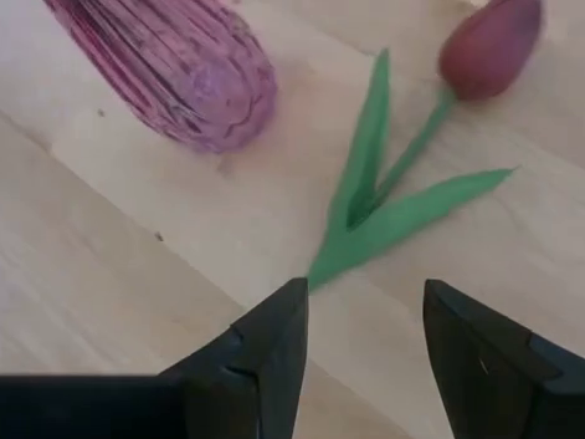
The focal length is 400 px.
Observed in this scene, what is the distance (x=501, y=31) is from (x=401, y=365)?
0.144 m

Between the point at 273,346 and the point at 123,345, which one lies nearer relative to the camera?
the point at 273,346

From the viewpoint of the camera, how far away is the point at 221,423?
4.3cm

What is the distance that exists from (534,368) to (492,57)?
139 millimetres

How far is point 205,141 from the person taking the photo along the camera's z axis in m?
0.198

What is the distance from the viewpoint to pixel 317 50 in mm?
204

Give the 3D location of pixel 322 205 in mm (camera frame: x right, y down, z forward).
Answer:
(15, -7, 193)

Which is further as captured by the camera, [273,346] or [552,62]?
[552,62]

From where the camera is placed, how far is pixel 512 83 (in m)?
0.175

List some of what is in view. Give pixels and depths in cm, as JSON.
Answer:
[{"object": "maroon tulip", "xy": [491, 47], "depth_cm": 15.3}, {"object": "pink vase", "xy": [175, 60], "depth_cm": 15.8}]

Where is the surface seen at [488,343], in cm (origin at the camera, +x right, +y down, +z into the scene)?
(3.4, 2.2, 6.7)

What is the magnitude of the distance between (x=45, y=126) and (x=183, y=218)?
0.354 ft

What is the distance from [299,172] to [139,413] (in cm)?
16.8

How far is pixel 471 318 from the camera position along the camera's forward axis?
76 mm

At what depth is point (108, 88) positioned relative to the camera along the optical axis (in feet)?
0.778

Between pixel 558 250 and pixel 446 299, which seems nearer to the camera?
pixel 446 299

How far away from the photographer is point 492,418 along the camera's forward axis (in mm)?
66

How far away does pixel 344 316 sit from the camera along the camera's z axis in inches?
7.19
